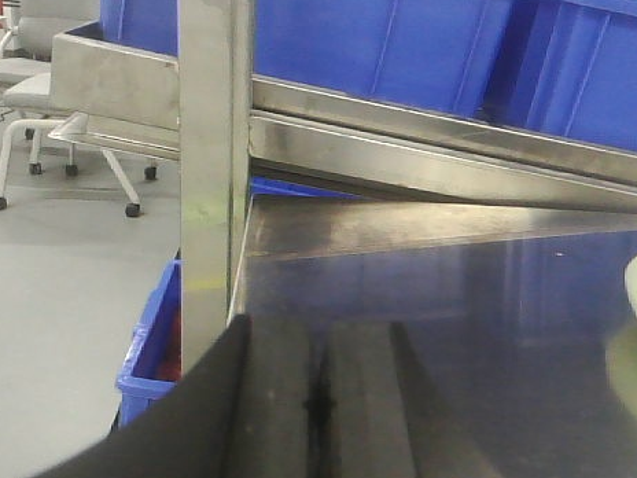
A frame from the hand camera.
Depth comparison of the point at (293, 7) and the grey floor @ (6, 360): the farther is the grey floor @ (6, 360).
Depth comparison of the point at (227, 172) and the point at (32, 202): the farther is the point at (32, 202).
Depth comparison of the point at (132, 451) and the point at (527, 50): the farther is the point at (527, 50).
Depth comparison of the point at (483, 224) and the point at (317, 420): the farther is the point at (483, 224).
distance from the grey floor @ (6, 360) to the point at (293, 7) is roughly 48.3 inches
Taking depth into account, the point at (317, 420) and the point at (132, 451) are 1.0 inches apart.
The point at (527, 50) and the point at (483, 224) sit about 10.2 inches from each other.
